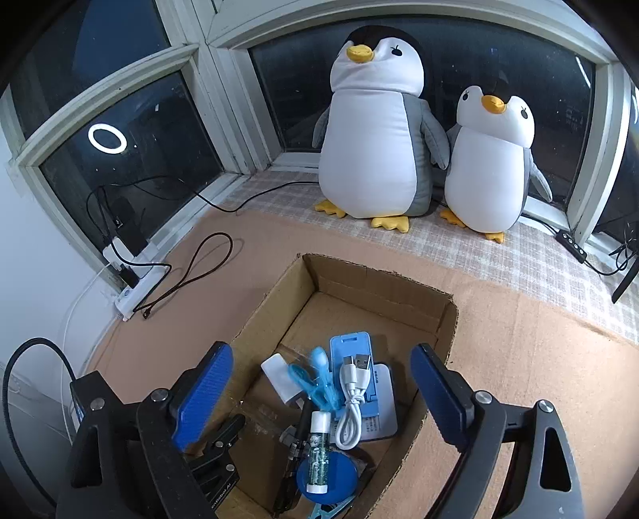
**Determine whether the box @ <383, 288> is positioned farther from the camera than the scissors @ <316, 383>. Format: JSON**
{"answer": true}

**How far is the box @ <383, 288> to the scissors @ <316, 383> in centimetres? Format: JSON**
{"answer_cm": 11.1}

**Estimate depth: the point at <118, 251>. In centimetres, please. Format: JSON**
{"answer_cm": 33.3}

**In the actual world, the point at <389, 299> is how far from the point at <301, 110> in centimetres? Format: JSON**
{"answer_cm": 44.3}

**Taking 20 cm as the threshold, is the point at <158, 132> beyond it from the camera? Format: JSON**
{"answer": true}

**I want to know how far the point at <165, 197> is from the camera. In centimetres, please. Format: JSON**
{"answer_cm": 45.3}

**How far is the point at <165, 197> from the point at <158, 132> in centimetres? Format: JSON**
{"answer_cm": 15.2}

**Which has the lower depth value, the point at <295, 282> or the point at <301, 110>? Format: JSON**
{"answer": "point at <295, 282>"}

